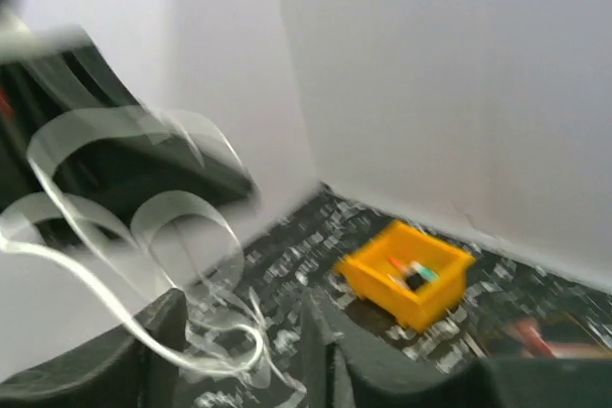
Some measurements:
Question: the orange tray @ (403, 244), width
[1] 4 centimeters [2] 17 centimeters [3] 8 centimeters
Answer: 2

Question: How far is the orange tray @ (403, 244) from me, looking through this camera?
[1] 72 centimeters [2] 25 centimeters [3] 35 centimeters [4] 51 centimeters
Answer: 1

